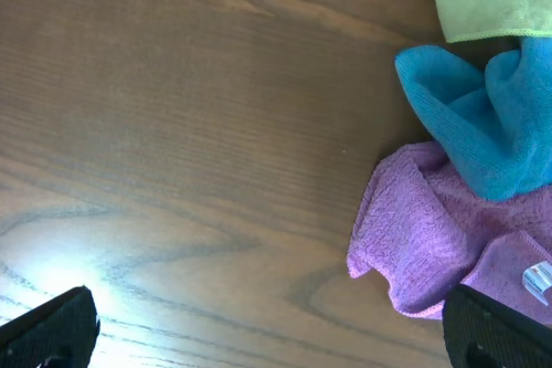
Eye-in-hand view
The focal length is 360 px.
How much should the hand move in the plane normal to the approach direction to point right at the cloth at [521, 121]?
Right by 169 mm; up by 10 mm
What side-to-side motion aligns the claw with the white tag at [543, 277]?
Right by 218 mm
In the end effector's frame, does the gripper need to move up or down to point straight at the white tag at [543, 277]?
Down
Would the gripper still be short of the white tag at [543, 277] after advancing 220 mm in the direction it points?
No
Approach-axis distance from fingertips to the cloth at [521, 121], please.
159 mm
